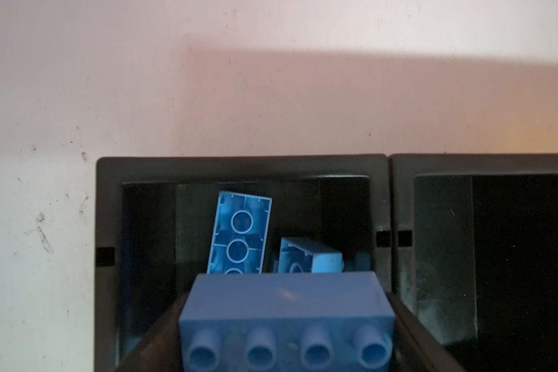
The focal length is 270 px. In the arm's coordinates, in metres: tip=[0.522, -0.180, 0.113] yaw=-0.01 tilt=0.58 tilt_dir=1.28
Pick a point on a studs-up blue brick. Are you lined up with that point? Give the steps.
Studs-up blue brick: at (286, 338)
Going straight down, the gripper lands at: (286, 310)
Offset right in the picture ≈ -0.004 m
Offset up in the picture ≈ 0.003 m
Picture right, in the arm's axes = (cos(yaw), sin(yaw)) = (cos(-0.01), sin(-0.01)) = (1.000, -0.010)
Picture up, in the arm's axes = (-sin(yaw), cos(yaw)) = (0.010, 1.000)
Move = offset right × picture right + offset up × picture up = -0.004 × (1.000, -0.010) + 0.003 × (0.010, 1.000) = (-0.004, 0.003) m
Target = tip + move = (0.522, -0.180) + (-0.004, 0.003) = (0.518, -0.177) m
Distance to move = √((-0.004)² + 0.003²) = 0.005 m
Lined up (within 0.02 m)? 0.005 < 0.02, so yes
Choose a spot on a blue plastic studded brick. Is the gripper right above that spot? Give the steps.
Blue plastic studded brick: at (242, 213)
Going straight down, the gripper lands at: (286, 310)
Offset right in the picture ≈ -0.013 m
Offset up in the picture ≈ 0.024 m
Picture right, in the arm's axes = (cos(yaw), sin(yaw)) = (cos(-0.01), sin(-0.01)) = (1.000, -0.010)
Picture up, in the arm's axes = (-sin(yaw), cos(yaw)) = (0.010, 1.000)
Move = offset right × picture right + offset up × picture up = -0.013 × (1.000, -0.010) + 0.024 × (0.010, 1.000) = (-0.013, 0.024) m
Target = tip + move = (0.522, -0.180) + (-0.013, 0.024) = (0.509, -0.156) m
Distance to move = √((-0.013)² + 0.024²) = 0.027 m
Lined up (within 0.02 m)? 0.027 ≥ 0.02, so no
